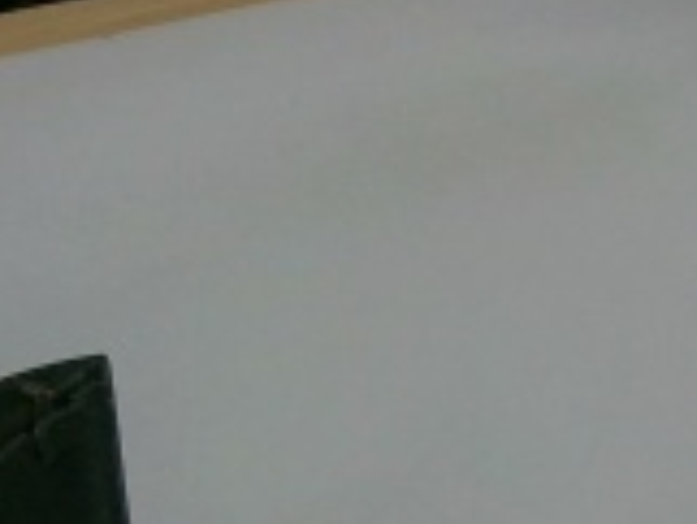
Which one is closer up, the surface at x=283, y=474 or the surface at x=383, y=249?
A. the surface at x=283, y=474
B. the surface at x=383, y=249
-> A
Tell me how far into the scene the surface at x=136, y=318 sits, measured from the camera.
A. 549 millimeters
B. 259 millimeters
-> B
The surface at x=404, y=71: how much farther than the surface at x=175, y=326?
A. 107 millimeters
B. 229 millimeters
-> A
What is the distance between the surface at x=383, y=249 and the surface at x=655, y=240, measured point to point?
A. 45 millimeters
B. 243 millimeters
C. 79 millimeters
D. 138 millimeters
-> C
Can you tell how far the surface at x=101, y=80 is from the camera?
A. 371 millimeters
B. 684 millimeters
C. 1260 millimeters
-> A
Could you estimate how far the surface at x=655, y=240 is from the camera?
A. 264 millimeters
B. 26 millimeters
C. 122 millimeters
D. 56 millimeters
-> A
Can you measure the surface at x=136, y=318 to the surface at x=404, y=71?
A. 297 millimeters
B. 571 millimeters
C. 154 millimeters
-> C
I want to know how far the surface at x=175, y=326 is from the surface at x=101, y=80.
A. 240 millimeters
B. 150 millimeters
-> B
